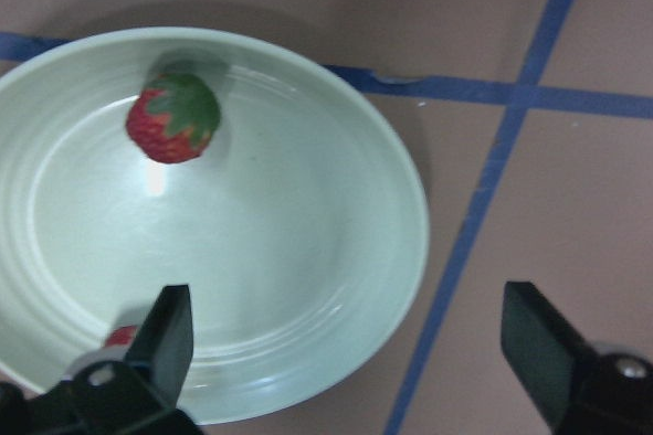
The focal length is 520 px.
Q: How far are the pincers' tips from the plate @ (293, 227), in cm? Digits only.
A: 7.5
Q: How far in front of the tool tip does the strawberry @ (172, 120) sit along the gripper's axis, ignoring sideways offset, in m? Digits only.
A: 0.027
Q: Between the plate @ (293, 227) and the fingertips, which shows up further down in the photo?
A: the fingertips
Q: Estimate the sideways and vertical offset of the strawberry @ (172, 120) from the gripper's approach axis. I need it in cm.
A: left by 5.8 and up by 5.0
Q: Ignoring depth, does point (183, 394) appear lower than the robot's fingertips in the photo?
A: yes
